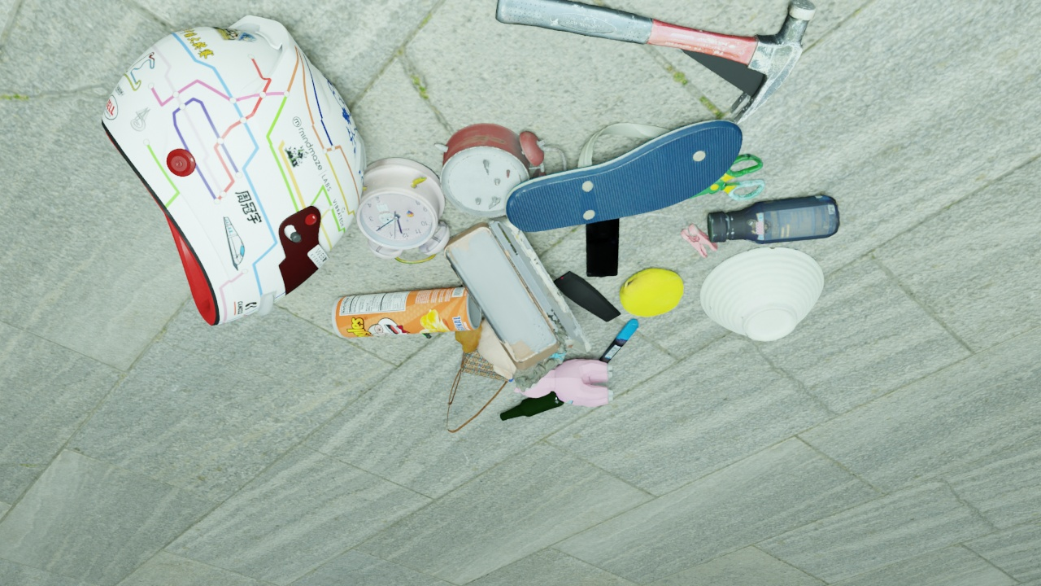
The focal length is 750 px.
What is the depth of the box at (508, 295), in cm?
100.5
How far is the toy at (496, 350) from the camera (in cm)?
113.0
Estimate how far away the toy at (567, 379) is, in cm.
120.0
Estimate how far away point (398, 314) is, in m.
1.060
